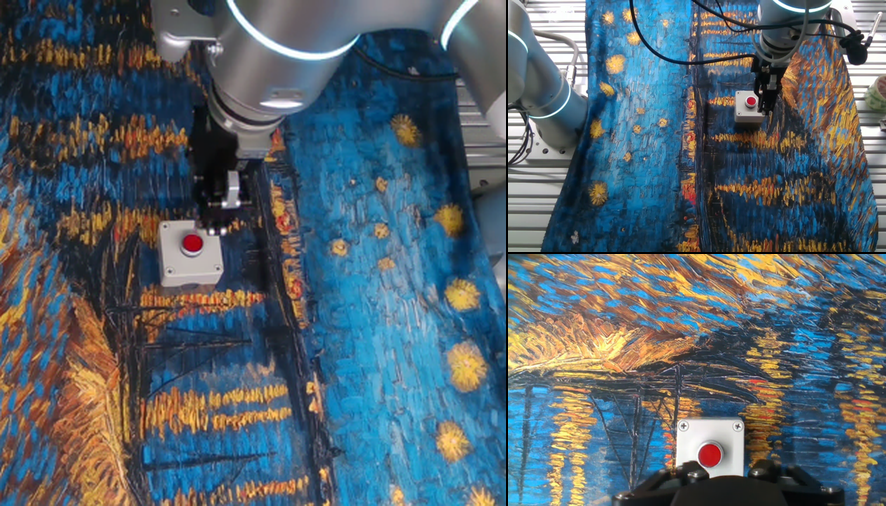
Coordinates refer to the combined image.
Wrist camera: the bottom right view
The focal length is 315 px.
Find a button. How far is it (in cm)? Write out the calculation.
Position in the image: (711, 454)
Edge pixels: (697, 455), (722, 455)
Apparent size = 722 - 697 = 25 px
True size ~ 2.3 cm
Distance = focal length * true size / apparent size = 315 * 2.3 / 25 = 29.0 cm
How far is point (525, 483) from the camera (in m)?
0.388
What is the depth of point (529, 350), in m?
0.397
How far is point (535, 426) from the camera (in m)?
0.392
